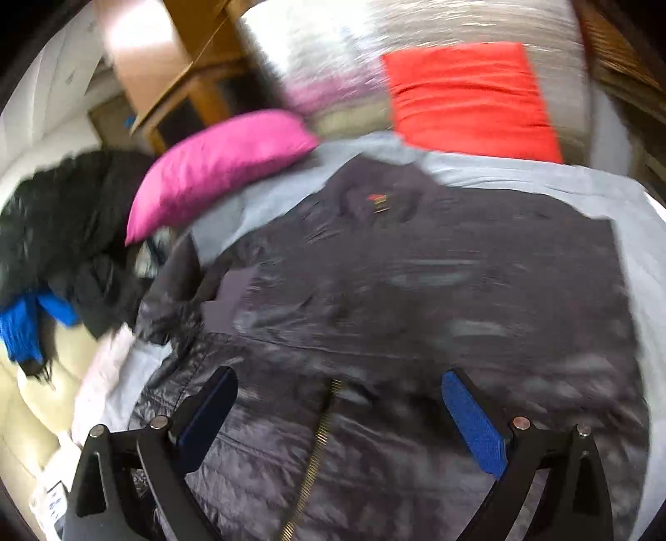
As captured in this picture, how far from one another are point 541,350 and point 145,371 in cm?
45.1

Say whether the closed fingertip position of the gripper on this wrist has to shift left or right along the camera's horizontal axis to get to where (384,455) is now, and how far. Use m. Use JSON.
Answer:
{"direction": "right", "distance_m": 0.027}

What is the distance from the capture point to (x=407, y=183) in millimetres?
305

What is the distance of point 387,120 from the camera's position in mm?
655

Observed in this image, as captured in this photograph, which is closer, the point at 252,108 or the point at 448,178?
the point at 448,178

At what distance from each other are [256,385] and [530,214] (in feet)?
0.99

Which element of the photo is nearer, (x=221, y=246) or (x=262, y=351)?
(x=262, y=351)

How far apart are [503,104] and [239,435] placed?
68.2cm

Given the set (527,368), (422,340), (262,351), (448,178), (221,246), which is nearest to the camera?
(527,368)

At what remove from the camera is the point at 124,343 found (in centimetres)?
38.5

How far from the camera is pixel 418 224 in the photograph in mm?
245

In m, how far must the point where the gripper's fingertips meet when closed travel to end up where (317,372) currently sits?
0.06

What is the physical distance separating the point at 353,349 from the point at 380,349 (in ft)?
0.07

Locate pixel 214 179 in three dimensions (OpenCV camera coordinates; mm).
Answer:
(-199, -180, 356)

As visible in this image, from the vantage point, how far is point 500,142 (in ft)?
1.19

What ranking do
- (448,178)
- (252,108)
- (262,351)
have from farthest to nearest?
(252,108) → (448,178) → (262,351)

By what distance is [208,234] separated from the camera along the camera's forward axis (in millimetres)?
450

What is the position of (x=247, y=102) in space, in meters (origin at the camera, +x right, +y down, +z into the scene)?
(-0.305, -0.648, 0.672)

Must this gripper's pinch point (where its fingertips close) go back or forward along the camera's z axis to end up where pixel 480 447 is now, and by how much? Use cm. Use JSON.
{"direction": "back", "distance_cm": 6.4}

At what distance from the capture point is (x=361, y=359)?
6.99 inches

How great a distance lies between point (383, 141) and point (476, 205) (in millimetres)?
226

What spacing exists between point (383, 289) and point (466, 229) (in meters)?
0.10

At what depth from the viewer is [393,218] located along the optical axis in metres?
0.27

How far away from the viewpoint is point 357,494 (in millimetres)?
115

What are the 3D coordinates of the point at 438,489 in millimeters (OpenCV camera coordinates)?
(56, 110, 101)

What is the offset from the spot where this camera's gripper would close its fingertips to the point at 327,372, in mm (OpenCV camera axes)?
(-7, 24, 51)

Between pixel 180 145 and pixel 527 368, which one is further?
pixel 180 145
